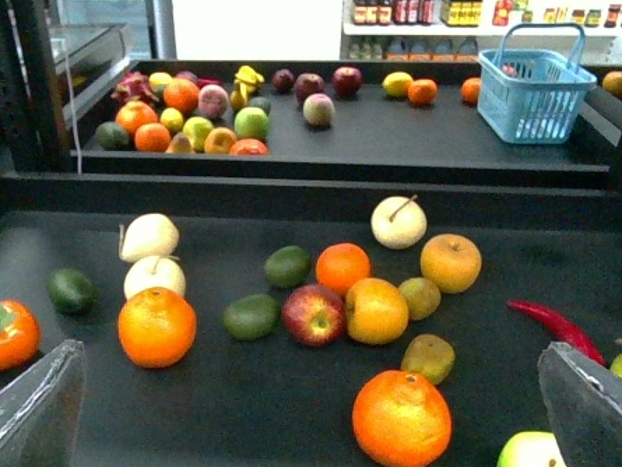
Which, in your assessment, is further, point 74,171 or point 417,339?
point 74,171

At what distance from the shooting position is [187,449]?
59.0cm

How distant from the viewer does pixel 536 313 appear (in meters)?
0.788

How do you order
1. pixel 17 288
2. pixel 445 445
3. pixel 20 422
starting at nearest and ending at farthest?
pixel 20 422 → pixel 445 445 → pixel 17 288

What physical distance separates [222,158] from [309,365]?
1.607 feet

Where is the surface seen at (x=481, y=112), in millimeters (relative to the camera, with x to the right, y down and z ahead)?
(441, -315, 1490)

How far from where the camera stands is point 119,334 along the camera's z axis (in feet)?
2.399

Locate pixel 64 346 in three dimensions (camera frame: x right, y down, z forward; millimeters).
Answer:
(-41, 19, 90)

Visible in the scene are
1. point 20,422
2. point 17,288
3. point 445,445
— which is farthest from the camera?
point 17,288

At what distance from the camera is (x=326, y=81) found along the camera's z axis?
165.1 centimetres

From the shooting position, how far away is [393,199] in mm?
963

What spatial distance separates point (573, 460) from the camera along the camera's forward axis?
0.303 ft

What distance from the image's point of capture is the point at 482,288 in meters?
0.857

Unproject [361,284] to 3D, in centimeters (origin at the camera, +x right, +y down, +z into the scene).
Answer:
(6.7, 6.9, 76.5)

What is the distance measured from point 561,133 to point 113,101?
1129mm

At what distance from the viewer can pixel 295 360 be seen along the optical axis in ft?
2.315

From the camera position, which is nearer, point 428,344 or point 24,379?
point 24,379

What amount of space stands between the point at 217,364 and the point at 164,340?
0.076 m

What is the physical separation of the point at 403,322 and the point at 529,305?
0.629ft

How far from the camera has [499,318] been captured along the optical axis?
798 mm

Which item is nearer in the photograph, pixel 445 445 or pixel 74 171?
pixel 445 445

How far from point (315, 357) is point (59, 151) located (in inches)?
26.69

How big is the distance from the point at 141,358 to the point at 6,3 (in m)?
0.670
